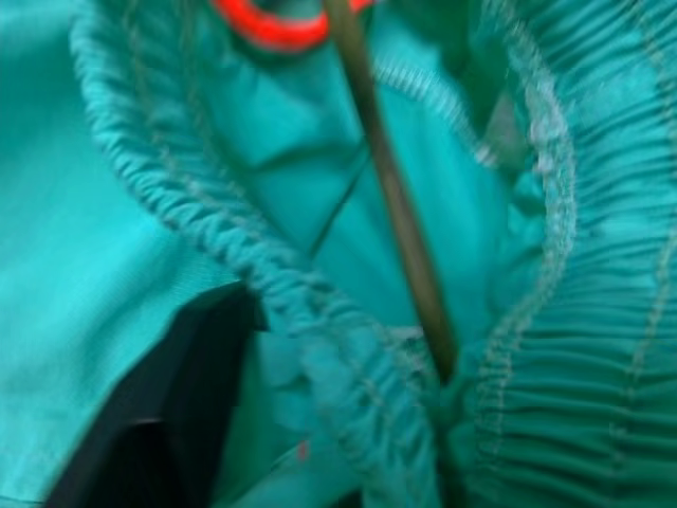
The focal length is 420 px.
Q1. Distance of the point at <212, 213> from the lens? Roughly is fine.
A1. around 7 cm

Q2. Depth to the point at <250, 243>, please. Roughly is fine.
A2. around 7 cm

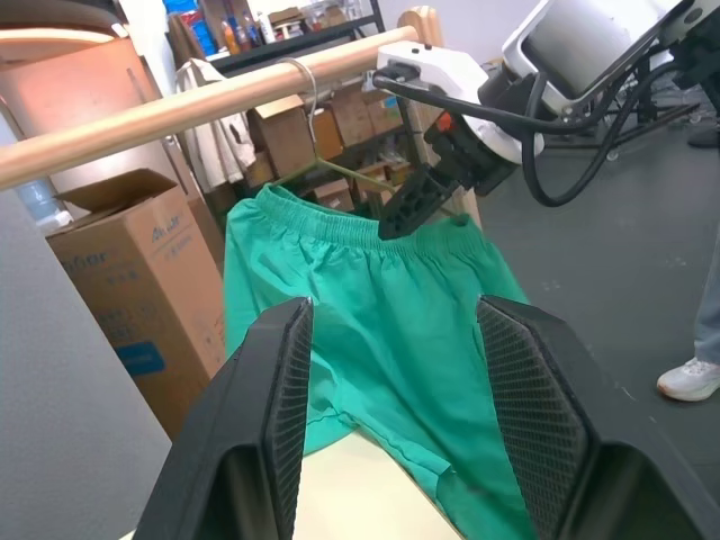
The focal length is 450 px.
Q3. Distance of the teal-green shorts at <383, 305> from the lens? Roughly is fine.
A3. around 39 cm

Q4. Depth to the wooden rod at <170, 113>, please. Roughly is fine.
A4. around 34 cm

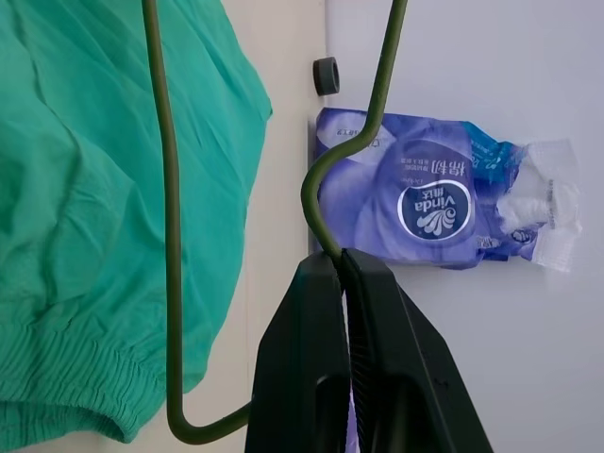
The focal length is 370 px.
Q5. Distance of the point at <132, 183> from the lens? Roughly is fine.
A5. around 16 cm

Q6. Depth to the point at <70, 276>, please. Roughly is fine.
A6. around 13 cm

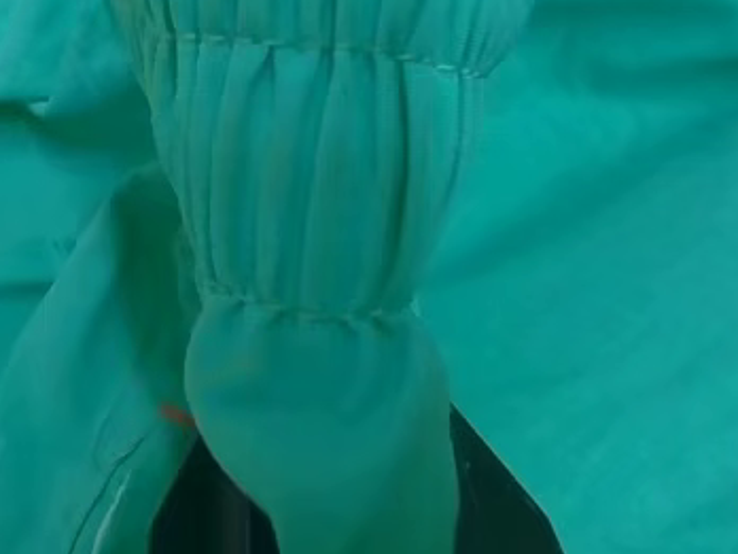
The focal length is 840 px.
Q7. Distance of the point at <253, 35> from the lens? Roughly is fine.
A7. around 6 cm

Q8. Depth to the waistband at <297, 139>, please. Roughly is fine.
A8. around 6 cm

